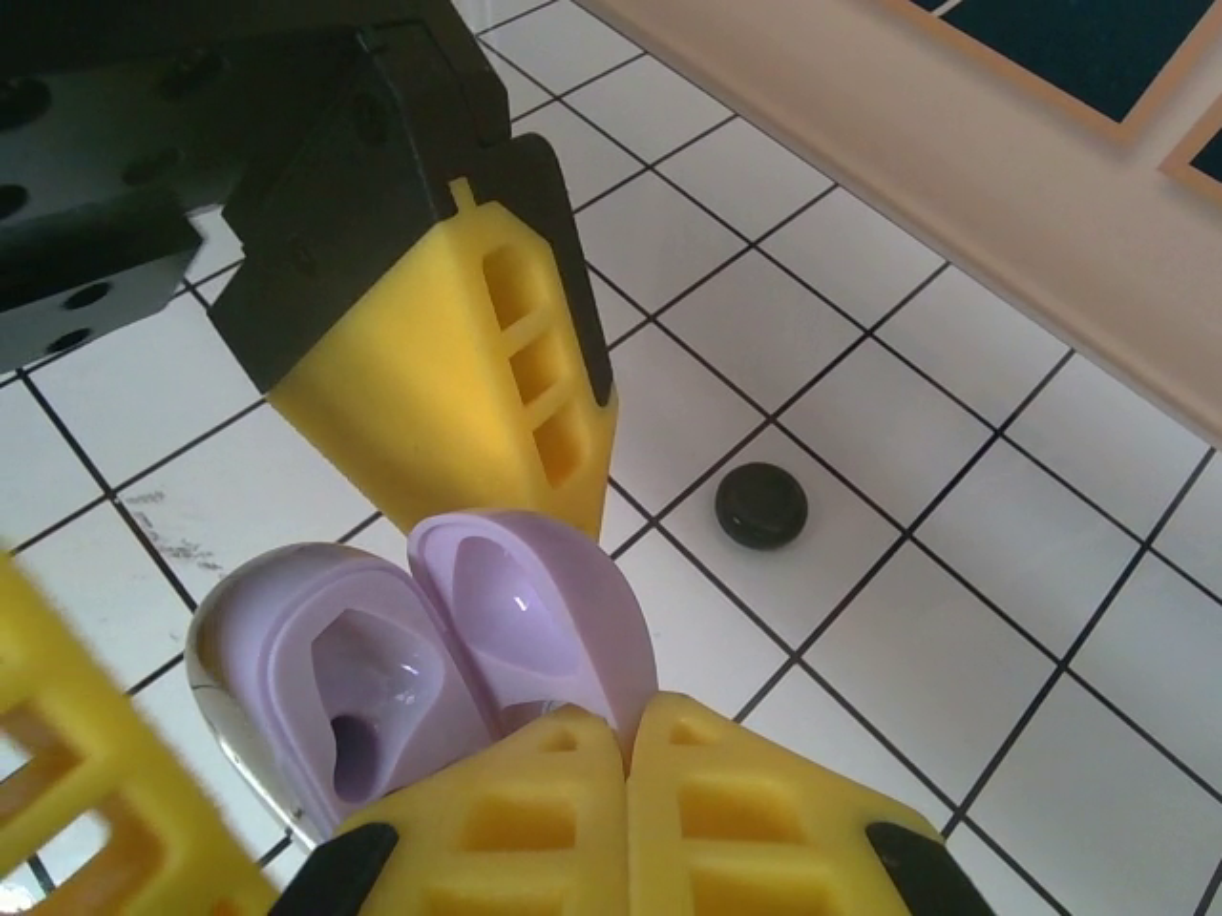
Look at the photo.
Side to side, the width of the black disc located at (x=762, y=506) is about 0.050 m.
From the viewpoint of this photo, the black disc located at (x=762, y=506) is 0.396 m away.
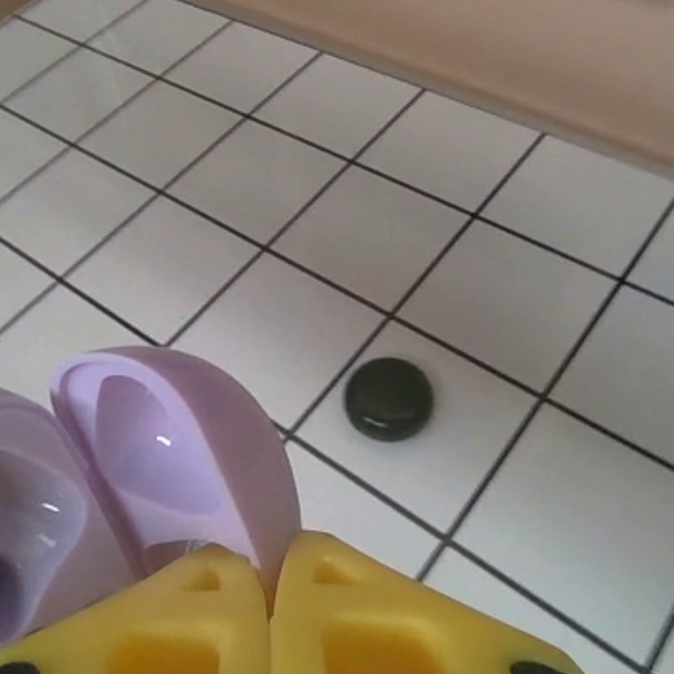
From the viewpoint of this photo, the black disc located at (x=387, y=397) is 0.408 m away.
